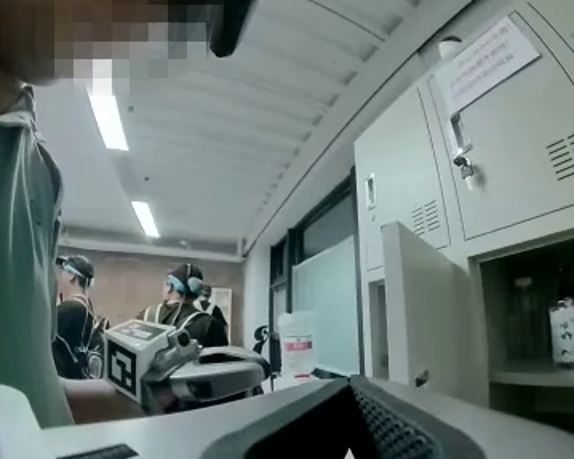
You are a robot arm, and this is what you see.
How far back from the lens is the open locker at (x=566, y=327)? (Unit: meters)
0.191 meters

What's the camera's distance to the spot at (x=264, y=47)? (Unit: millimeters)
1453 millimeters

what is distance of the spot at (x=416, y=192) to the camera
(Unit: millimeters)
470 millimeters

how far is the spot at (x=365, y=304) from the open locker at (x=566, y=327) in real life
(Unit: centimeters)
44.7 centimeters

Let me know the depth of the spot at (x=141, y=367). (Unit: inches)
9.0 inches

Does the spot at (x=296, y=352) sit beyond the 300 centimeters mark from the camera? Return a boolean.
false

